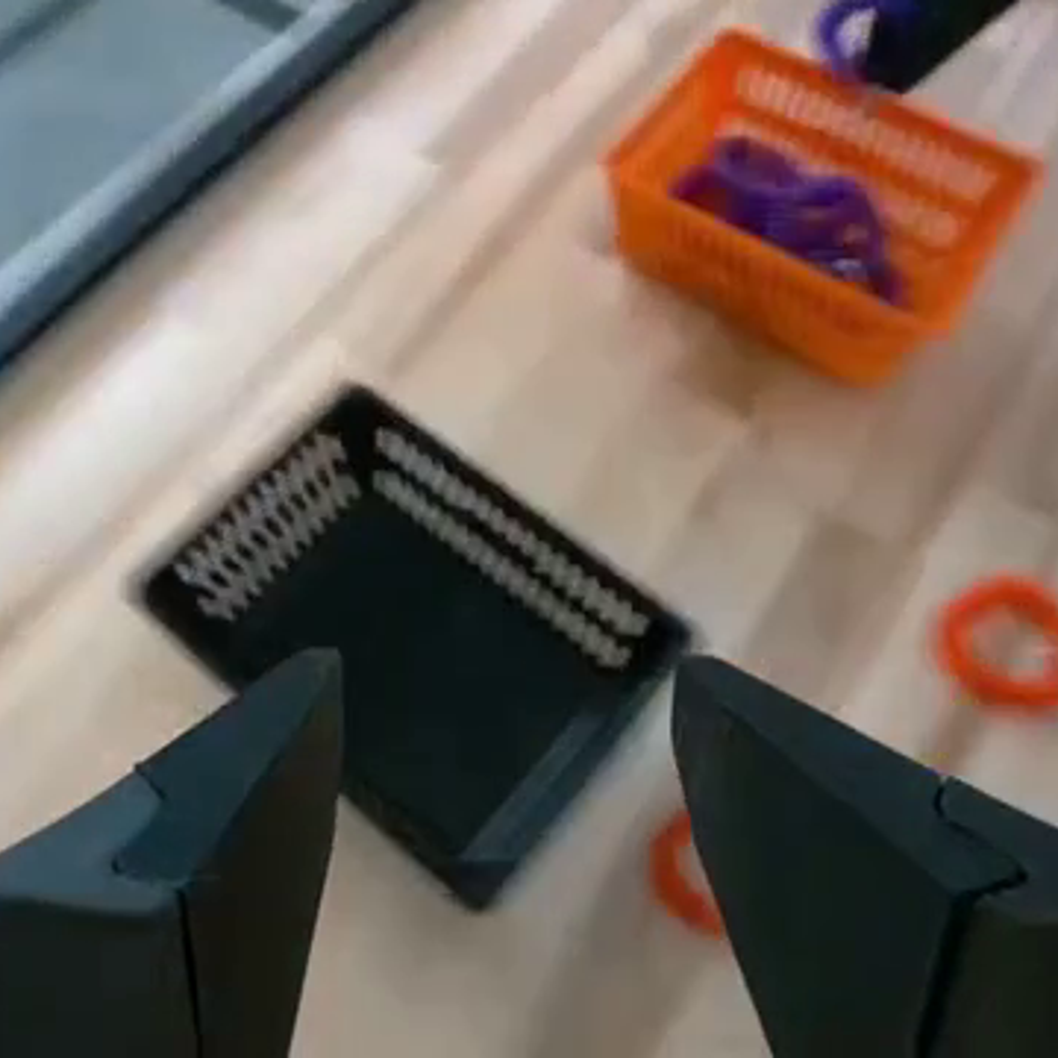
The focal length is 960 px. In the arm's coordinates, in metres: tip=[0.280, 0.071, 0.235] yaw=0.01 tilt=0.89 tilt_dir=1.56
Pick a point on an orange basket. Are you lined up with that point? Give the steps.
Orange basket: pixel (950, 180)
Spot straight below the gripper: (455, 970)
Error right in the image ≈ 0.220 m
Error up in the image ≈ 0.309 m
Image right, in the arm's axes = (cos(yaw), sin(yaw)) = (cos(0.01), sin(0.01)) = (1.000, 0.010)
Image up, in the arm's axes = (-sin(yaw), cos(yaw)) = (-0.010, 1.000)
Move = error right × image right + error up × image up = 0.220 × (1.000, 0.010) + 0.309 × (-0.010, 1.000) = (0.217, 0.311) m
Goal = tip + move = (0.280, 0.071) + (0.217, 0.311) = (0.497, 0.382) m
Distance to move = √(0.217² + 0.311²) = 0.379 m
Lined up (within 0.02 m)? 0.379 ≥ 0.02, so no
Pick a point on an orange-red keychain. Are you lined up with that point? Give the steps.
Orange-red keychain: pixel (1015, 598)
Spot straight below the gripper: (455, 970)
Error right in the image ≈ 0.215 m
Error up in the image ≈ 0.127 m
Image right, in the arm's axes = (cos(yaw), sin(yaw)) = (cos(0.01), sin(0.01)) = (1.000, 0.010)
Image up, in the arm's axes = (-sin(yaw), cos(yaw)) = (-0.010, 1.000)
Move = error right × image right + error up × image up = 0.215 × (1.000, 0.010) + 0.127 × (-0.010, 1.000) = (0.214, 0.129) m
Goal = tip + move = (0.280, 0.071) + (0.214, 0.129) = (0.494, 0.200) m
Distance to move = √(0.214² + 0.129²) = 0.250 m
Lined up (within 0.02 m)? 0.250 ≥ 0.02, so no
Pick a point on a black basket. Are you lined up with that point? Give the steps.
Black basket: pixel (377, 556)
Spot straight below the gripper: (455, 970)
Error right in the image ≈ -0.030 m
Error up in the image ≈ 0.148 m
Image right, in the arm's axes = (cos(yaw), sin(yaw)) = (cos(0.01), sin(0.01)) = (1.000, 0.010)
Image up, in the arm's axes = (-sin(yaw), cos(yaw)) = (-0.010, 1.000)
Move = error right × image right + error up × image up = -0.030 × (1.000, 0.010) + 0.148 × (-0.010, 1.000) = (-0.031, 0.148) m
Goal = tip + move = (0.280, 0.071) + (-0.031, 0.148) = (0.249, 0.219) m
Distance to move = √((-0.031)² + 0.148²) = 0.151 m
Lined up (within 0.02 m)? 0.151 ≥ 0.02, so no
